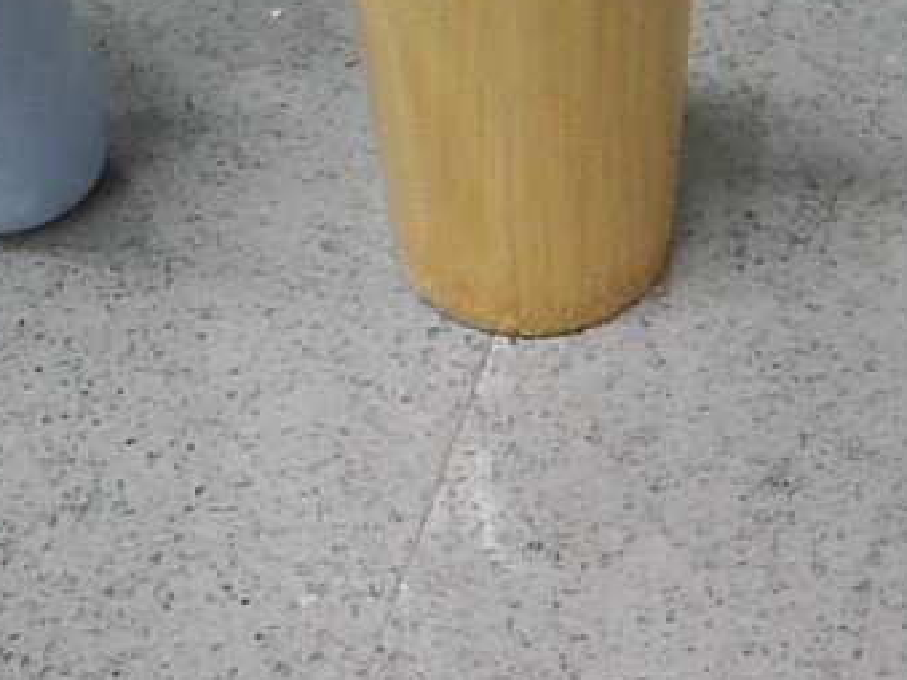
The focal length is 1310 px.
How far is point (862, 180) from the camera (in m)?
0.397
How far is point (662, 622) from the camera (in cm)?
31.1
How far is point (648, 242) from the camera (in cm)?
35.4
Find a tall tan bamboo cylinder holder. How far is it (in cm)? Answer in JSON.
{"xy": [523, 1], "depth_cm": 27.4}
